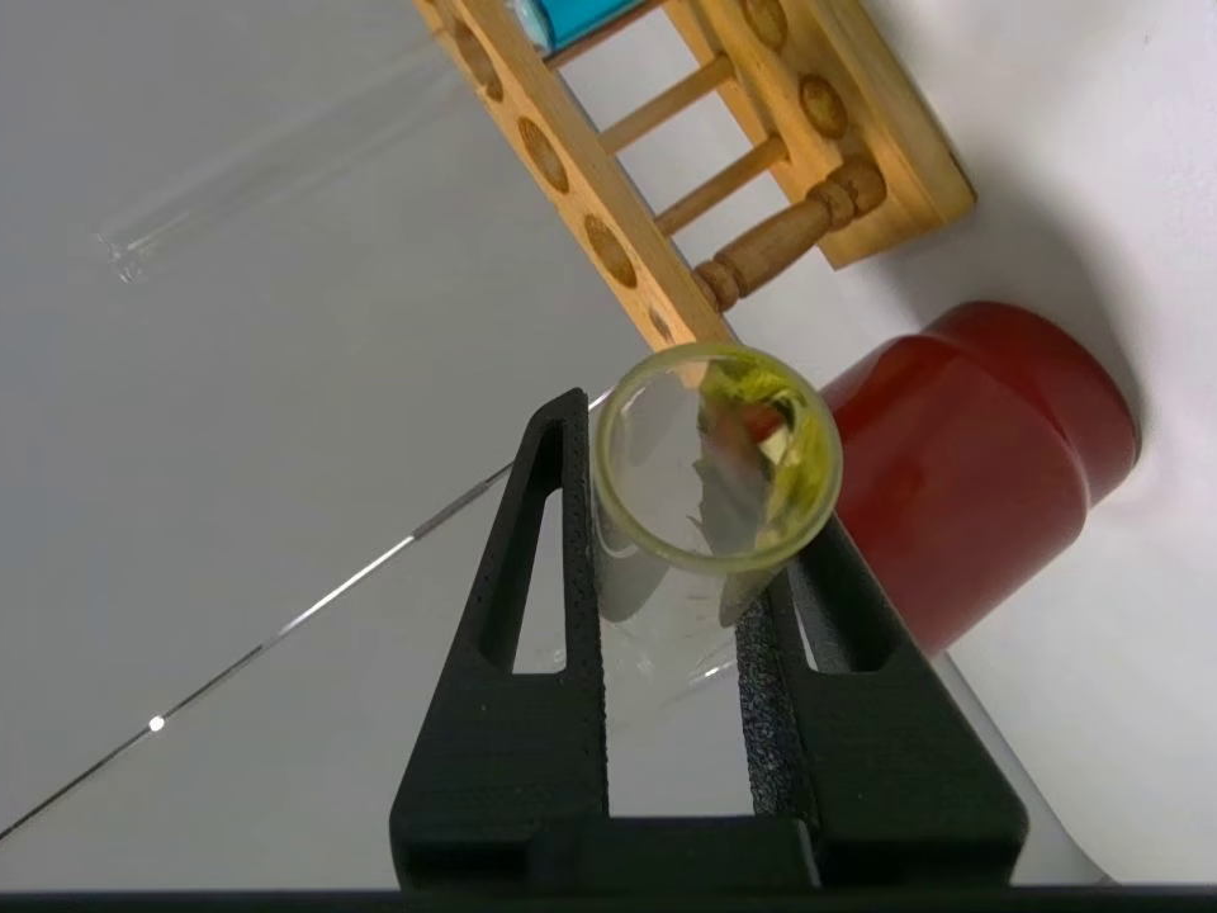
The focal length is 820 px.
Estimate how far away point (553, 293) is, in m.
0.420
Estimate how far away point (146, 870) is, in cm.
39.0
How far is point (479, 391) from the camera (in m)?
0.414
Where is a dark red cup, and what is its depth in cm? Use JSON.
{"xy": [980, 410], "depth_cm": 21.2}
